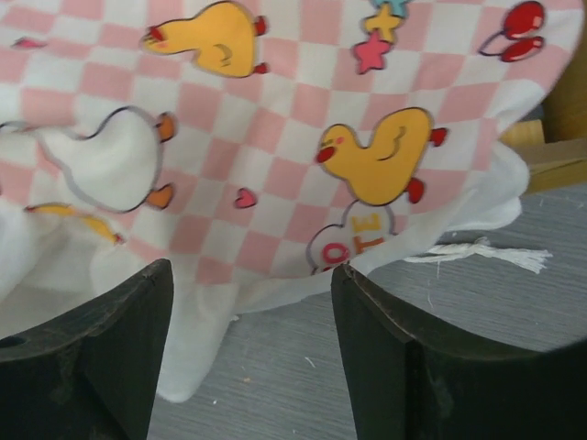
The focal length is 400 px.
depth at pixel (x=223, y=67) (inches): 5.9
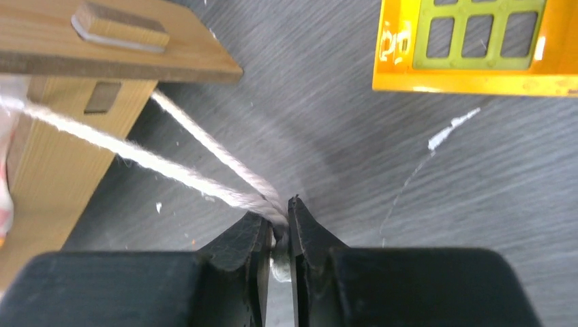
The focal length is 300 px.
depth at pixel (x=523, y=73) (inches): 4.5
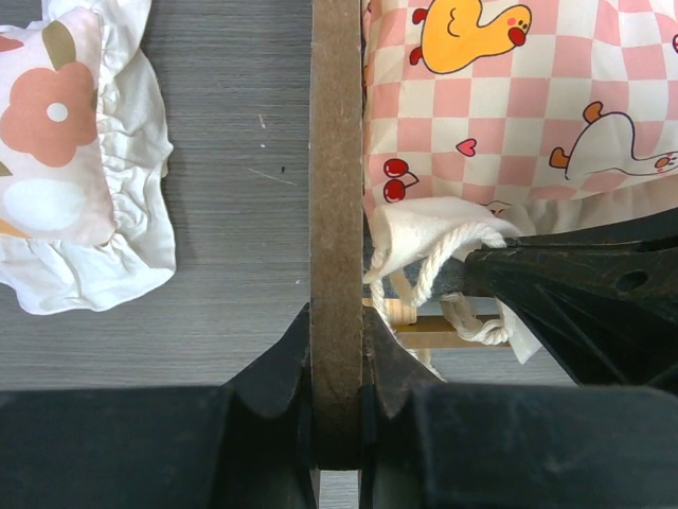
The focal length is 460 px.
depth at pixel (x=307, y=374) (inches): 3.3
